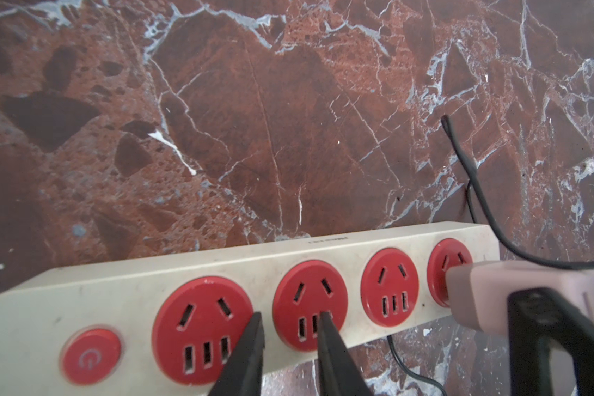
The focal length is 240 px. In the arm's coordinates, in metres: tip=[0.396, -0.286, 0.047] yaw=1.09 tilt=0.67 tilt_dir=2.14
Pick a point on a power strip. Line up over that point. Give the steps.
Power strip: at (98, 303)
Where the gripper would land: (284, 319)
Gap right in the image: about -0.066 m
Gap up in the image: about 0.013 m
Image right, in the arm's axes = (cos(yaw), sin(yaw)) = (cos(1.09), sin(1.09)) = (0.462, 0.887)
Image up, in the arm's axes = (-sin(yaw), cos(yaw)) = (-0.887, 0.462)
Move = gap right * image right + gap up * image up = -0.066 * (0.462, 0.887) + 0.013 * (-0.887, 0.462) = (-0.042, -0.053) m
New position = tip + move = (0.396, -0.286) + (-0.042, -0.053) = (0.354, -0.339) m
Distance to move = sqrt((-0.042)^2 + (-0.053)^2) = 0.068 m
Lined up to begin with (within 0.02 m)? 0.068 >= 0.02, so no
